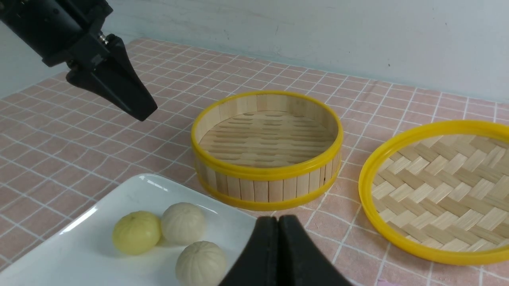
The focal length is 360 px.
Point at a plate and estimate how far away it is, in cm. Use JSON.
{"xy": [76, 259], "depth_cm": 42.7}
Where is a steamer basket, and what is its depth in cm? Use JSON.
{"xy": [267, 132], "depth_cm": 58.9}
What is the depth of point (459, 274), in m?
0.393
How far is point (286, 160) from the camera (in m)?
0.515
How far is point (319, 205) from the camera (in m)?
0.486
